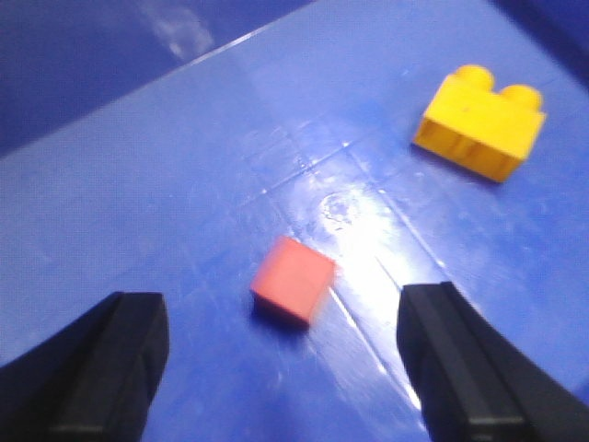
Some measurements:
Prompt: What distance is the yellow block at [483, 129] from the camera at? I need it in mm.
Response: approx. 265 millimeters

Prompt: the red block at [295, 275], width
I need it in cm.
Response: approx. 3.5 centimeters

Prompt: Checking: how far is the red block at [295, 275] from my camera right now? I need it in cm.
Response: approx. 23.2 centimeters

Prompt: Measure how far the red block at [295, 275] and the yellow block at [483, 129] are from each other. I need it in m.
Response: approx. 0.140 meters

